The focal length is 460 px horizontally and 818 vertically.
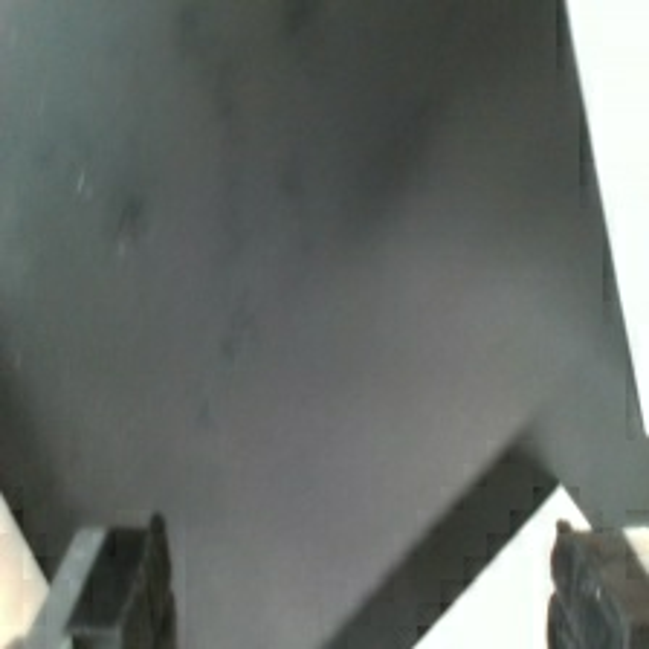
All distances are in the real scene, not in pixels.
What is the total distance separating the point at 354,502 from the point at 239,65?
8.8cm

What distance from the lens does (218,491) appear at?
0.154m

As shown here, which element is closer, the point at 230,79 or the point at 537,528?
the point at 230,79

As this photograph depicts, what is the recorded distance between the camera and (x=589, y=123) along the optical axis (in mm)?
144

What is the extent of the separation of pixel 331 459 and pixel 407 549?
0.033m

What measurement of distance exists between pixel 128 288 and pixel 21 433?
0.045 meters

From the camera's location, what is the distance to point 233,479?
0.154 meters

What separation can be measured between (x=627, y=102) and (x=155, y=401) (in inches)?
6.27

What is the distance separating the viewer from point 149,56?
0.135 m

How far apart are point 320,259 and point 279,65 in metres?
0.035

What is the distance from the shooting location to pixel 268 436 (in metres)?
0.152

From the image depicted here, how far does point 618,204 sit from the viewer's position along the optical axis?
14.8 centimetres

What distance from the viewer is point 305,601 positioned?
161mm

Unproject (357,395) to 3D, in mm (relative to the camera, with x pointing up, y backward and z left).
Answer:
(-14, -152, -10)

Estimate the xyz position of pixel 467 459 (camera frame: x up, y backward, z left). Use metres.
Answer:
(-0.027, -0.157, -0.048)

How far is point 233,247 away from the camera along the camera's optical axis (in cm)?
14.4

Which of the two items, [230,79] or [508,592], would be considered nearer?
[230,79]

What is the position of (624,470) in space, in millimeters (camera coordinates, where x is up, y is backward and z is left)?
(-30, -160, -103)

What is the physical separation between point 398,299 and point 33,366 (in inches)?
4.61

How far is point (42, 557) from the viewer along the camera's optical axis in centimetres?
15.4
